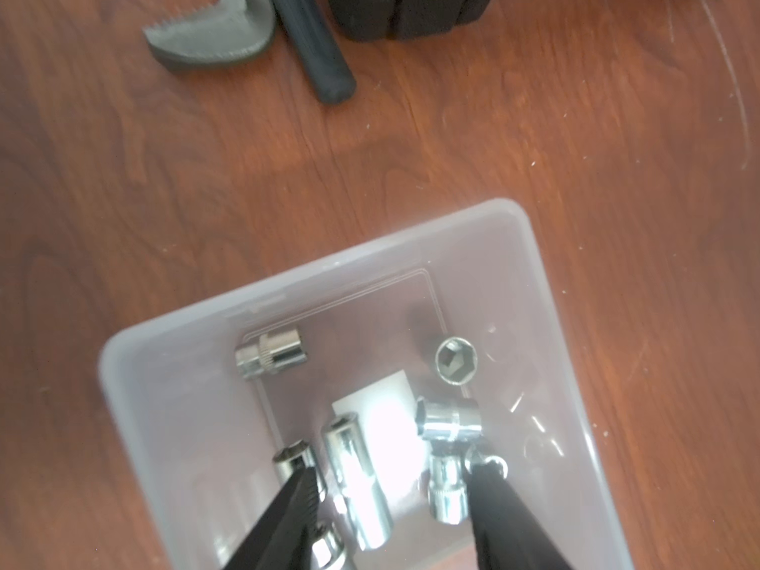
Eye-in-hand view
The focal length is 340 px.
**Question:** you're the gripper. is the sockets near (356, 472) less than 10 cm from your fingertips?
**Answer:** Yes.

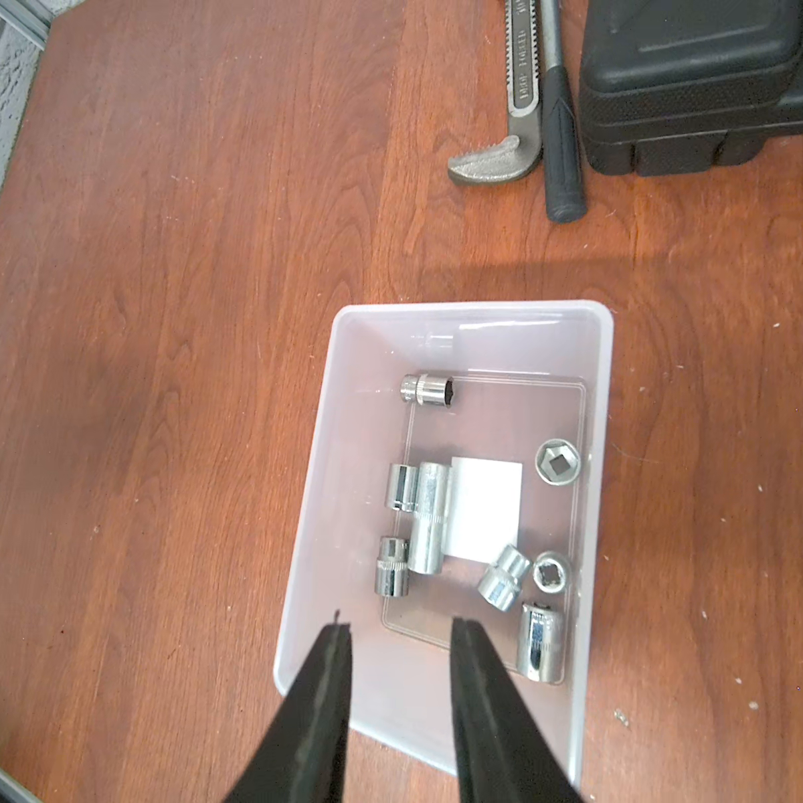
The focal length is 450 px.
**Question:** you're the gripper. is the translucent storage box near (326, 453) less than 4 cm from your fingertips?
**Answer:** No.

